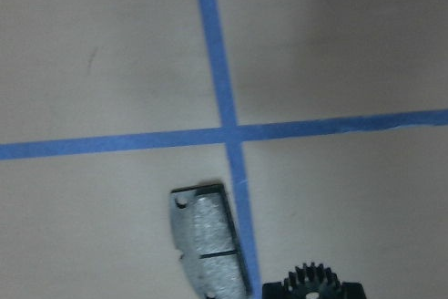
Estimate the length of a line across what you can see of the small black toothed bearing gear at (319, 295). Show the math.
True span ≈ 2.0 cm
Edges: (285, 297), (342, 295)
Apparent span = sqrt((342 - 285)^2 + (297 - 295)^2) = 57 px
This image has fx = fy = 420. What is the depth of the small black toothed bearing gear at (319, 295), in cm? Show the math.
Depth = focal length * true span / apparent span = 420 * 2.0 / 57 = 14.7 cm
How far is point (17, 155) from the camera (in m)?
0.254
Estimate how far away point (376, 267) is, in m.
0.291
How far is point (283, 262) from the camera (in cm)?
28.8
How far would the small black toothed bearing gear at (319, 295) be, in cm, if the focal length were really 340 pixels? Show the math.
Depth = focal length * true span / apparent span = 340 * 2.0 / 57 = 11.9 cm
